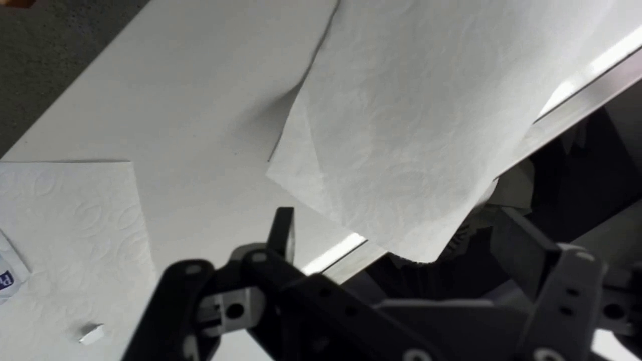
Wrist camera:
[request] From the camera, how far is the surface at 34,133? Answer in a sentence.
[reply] The depth is 23.4cm.
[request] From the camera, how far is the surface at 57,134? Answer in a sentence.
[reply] The depth is 23.4cm.
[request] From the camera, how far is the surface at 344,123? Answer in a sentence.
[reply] The depth is 23.5cm.
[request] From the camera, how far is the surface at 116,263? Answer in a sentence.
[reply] The depth is 27.0cm.
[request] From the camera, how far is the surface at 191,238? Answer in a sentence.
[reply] The depth is 26.5cm.
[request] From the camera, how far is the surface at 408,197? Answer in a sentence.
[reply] The depth is 25.5cm.
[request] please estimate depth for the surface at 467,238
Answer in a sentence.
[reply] It's 54.2cm away.
